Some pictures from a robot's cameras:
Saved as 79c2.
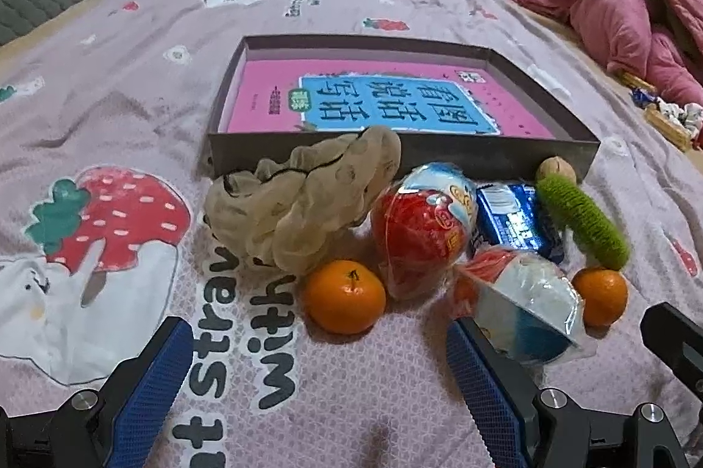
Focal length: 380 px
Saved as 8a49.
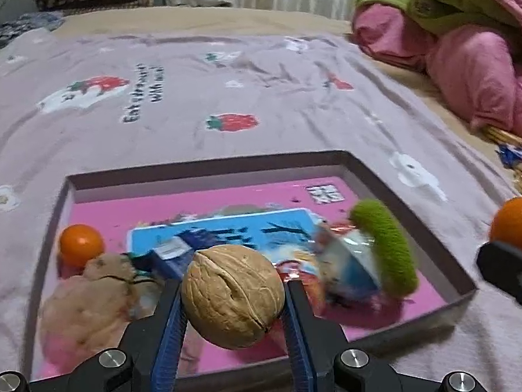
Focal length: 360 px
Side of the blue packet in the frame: left.
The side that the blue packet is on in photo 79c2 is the right.
